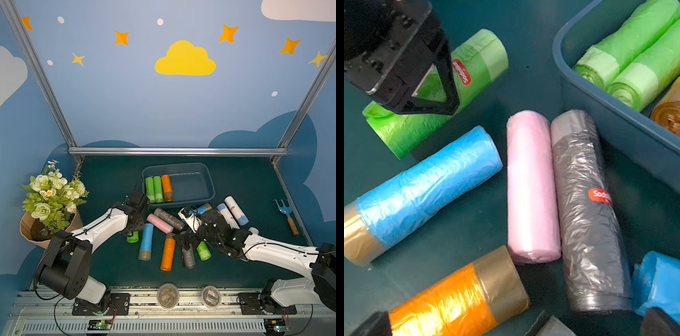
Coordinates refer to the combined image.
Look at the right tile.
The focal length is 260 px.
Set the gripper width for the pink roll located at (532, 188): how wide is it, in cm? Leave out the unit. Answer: 4.1
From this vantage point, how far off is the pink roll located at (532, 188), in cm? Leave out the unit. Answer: 21.6
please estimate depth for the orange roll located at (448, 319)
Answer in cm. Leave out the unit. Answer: 17.4
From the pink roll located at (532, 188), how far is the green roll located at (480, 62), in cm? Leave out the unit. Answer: 12.4
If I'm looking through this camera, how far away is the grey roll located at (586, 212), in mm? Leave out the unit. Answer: 193
